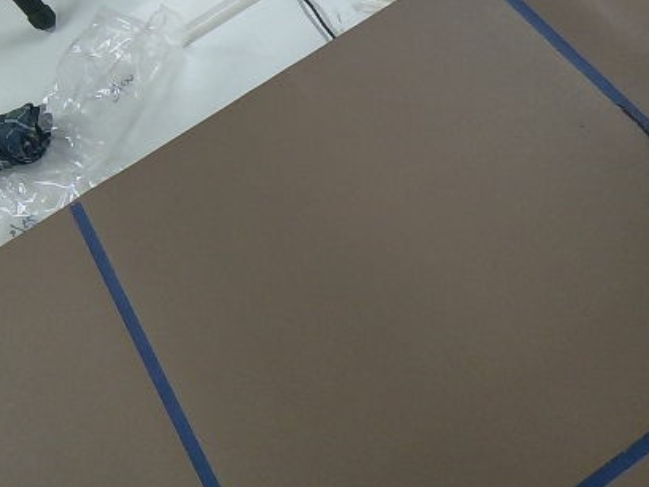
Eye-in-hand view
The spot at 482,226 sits 0.54 meters from the camera.
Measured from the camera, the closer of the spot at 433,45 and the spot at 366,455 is the spot at 366,455.
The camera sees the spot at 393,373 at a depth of 0.51 meters.
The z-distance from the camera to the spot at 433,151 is 0.57 meters.
